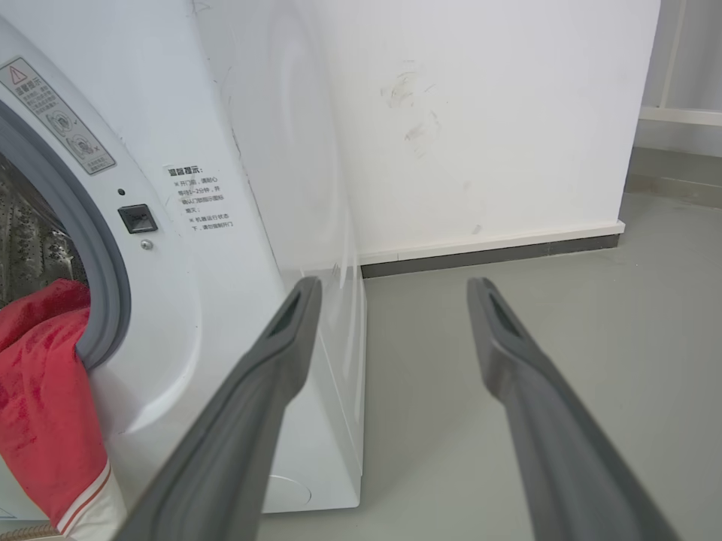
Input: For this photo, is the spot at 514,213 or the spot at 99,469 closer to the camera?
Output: the spot at 99,469
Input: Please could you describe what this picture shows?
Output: Two grey gripper fingers extend over a smooth grey floor, with a white front-loading laundry machine on the left, red and white cloth hanging from its round opening, and a marked white wall behind.
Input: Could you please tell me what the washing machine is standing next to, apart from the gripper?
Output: A scuffed white wall.
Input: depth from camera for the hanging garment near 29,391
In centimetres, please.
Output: 38.2 cm
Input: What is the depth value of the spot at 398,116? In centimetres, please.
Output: 78.4 cm
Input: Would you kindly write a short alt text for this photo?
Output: A gripper's two grey fingers reach out beside a white front-loading machine with red fabric spilling from its opening.
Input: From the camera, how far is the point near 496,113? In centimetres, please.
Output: 76.3 cm
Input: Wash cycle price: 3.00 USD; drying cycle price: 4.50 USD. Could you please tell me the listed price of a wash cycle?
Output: The listed price of a wash cycle is 3.00 USD.
